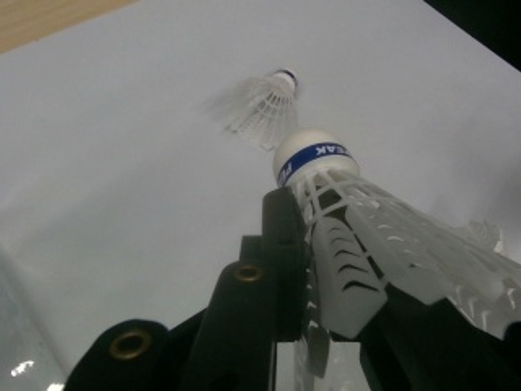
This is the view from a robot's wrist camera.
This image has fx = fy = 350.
Ignore everything else; how wide is the white shuttlecock seen at (262, 121)?
I'd put it at 6.1 centimetres.

How far does the camera sit from the white shuttlecock seen at (262, 121)?
31.9 centimetres or so.

